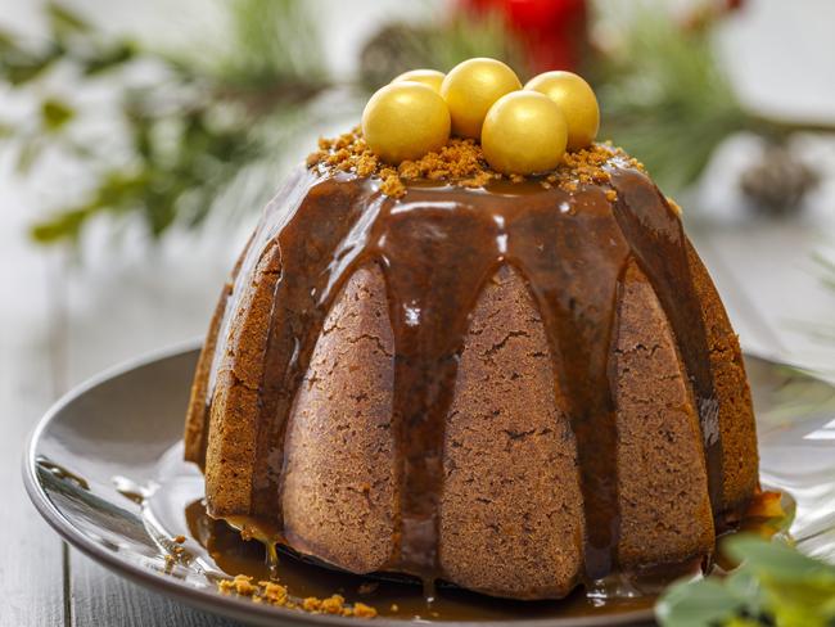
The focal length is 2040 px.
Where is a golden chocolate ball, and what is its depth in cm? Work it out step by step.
Position in the image: (405, 121)
Edge pixels: (362, 131), (448, 112)
Span in the image = √((448 - 362)² + (131 - 112)²) = 88 px
Real span ≈ 2.2 cm
Distance = focal length × real span / span in the image = 2040 × 2.2 / 88 = 51.0 cm
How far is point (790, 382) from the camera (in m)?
0.599
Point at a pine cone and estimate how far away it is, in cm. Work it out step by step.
Position in the image: (777, 181)
Edge pixels: (743, 192), (816, 171)
Span in the image = √((816 - 743)² + (192 - 171)²) = 76 px
Real span ≈ 3.4 cm
Distance = focal length × real span / span in the image = 2040 × 3.4 / 76 = 91.3 cm
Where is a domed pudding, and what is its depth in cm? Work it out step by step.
Position in the image: (478, 379)
Edge pixels: (201, 364), (748, 398)
Span in the image = √((748 - 201)² + (398 - 364)²) = 548 px
Real span ≈ 13.5 cm
Distance = focal length × real span / span in the image = 2040 × 13.5 / 548 = 50.3 cm
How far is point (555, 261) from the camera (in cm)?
49.5
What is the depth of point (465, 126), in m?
0.524
